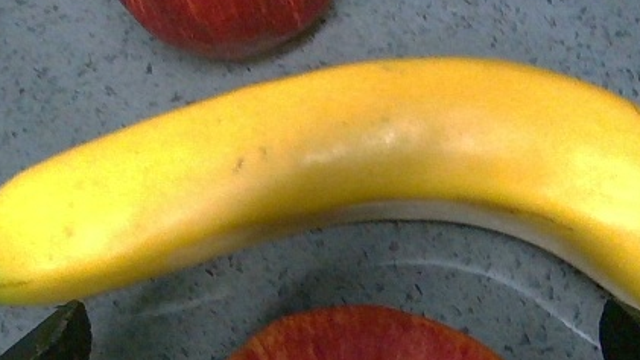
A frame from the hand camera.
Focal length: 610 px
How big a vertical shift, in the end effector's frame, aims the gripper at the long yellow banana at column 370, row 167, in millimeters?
up 7
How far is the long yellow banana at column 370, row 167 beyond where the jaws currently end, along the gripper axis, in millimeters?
37
